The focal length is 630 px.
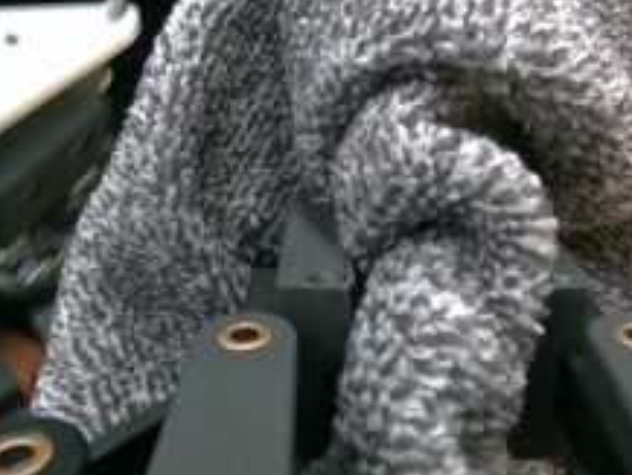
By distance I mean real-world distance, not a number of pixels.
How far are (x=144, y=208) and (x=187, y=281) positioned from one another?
0.01 meters

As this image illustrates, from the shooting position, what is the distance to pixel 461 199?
76 mm

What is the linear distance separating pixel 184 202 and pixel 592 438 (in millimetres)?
63

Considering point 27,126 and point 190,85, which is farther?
point 27,126

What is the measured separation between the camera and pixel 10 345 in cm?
17.9

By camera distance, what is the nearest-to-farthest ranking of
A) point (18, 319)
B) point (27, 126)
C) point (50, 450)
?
point (50, 450) < point (27, 126) < point (18, 319)

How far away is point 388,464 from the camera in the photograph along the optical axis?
0.234 feet

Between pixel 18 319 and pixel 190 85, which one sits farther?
pixel 18 319

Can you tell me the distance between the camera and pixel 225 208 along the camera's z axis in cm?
9.8

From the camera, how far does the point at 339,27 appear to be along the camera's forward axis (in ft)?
0.28

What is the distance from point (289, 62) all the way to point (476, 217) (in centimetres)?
3.7

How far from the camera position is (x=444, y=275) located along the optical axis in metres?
0.08

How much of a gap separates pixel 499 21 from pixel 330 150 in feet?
0.10

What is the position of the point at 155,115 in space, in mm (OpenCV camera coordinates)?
(-23, -18, 94)

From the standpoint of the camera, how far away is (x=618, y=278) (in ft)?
0.34

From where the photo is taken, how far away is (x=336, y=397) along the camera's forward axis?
0.08 metres

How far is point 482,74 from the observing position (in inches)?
3.04

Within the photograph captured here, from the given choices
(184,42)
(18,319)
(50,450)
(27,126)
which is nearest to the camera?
(50,450)

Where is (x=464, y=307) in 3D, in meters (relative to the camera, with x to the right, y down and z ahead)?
(0.018, 0.008, 0.074)

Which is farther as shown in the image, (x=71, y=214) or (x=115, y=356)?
(x=71, y=214)

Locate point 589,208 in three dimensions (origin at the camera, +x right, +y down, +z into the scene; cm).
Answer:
(3.9, -0.4, 8.8)

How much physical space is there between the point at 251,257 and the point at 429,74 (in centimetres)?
4.0

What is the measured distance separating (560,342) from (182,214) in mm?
56
